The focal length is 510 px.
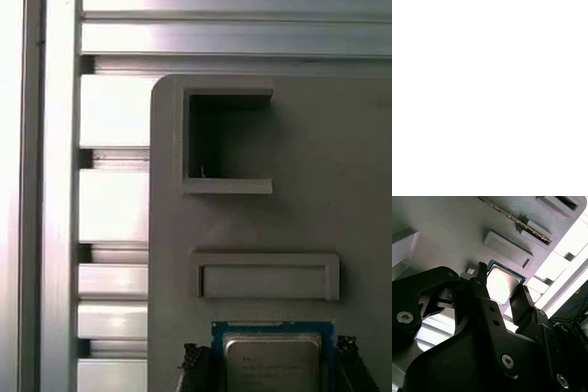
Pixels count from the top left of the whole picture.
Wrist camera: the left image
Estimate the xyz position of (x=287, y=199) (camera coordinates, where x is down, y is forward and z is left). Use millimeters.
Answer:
(1, 205, -37)

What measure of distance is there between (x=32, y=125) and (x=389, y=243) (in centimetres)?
15.8

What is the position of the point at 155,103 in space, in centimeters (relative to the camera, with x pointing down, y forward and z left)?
(-3.9, 21.1, 1.6)

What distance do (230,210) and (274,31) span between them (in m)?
0.079

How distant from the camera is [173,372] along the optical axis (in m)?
0.211

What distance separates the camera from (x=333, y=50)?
20.9cm

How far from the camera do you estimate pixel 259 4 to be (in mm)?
211

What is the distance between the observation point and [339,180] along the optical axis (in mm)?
203

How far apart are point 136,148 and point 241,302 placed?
7.8 centimetres

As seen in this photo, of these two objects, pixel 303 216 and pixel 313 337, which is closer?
pixel 313 337

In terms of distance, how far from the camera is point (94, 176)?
219mm

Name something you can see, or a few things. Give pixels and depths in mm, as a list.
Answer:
- grey plastic plate [386,264]: 202 mm
- cpu [271,387]: 152 mm

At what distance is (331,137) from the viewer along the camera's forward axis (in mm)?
202

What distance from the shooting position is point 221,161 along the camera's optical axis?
0.678 feet

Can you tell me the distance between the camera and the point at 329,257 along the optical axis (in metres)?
0.194

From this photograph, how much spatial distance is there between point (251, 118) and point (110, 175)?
0.064 meters

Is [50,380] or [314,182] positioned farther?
[50,380]
